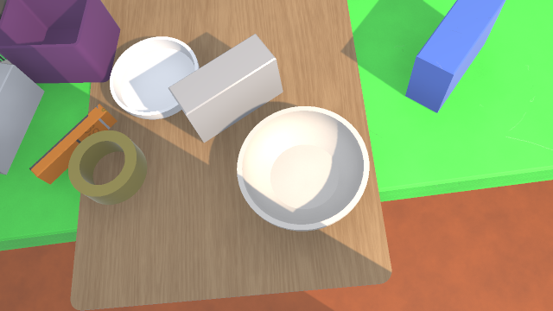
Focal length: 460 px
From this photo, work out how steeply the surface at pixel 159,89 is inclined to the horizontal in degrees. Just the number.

0

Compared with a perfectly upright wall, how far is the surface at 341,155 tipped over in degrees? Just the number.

54

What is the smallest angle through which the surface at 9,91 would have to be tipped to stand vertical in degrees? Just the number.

0

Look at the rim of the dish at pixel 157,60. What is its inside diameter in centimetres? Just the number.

6.3

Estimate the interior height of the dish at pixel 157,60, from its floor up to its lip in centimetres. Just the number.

1.0

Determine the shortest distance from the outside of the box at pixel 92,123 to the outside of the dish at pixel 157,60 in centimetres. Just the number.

0.9

